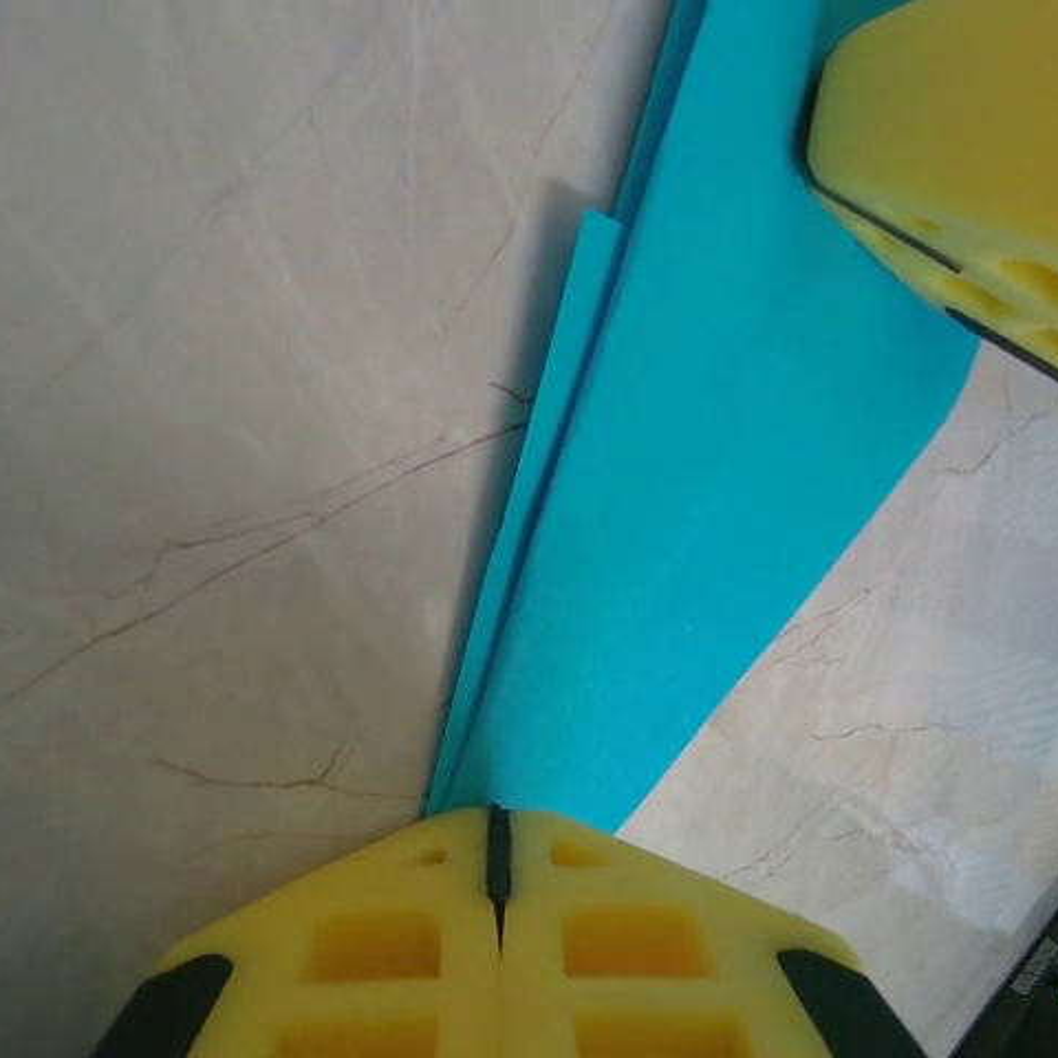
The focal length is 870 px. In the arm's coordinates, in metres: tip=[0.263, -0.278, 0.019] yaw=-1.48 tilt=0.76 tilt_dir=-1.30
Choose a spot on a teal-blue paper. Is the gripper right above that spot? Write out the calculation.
Teal-blue paper: at (765, 384)
Spot straight below the gripper: (479, 844)
Error right in the picture: about 0.045 m
Error up in the picture: about 0.045 m
Picture right, in the arm's axes = (cos(yaw), sin(yaw)) = (cos(-1.48), sin(-1.48)) = (0.091, -0.996)
Picture up, in the arm's axes = (-sin(yaw), cos(yaw)) = (0.996, 0.091)
Move = error right * picture right + error up * picture up = 0.045 * (0.091, -0.996) + 0.045 * (0.996, 0.091) = (0.049, -0.041) m
New position = tip + move = (0.263, -0.278) + (0.049, -0.041) = (0.312, -0.319) m
Distance to move = sqrt(0.049^2 + (-0.041)^2) = 0.064 m
Lined up (within 0.02 m)? 0.064 >= 0.02, so no
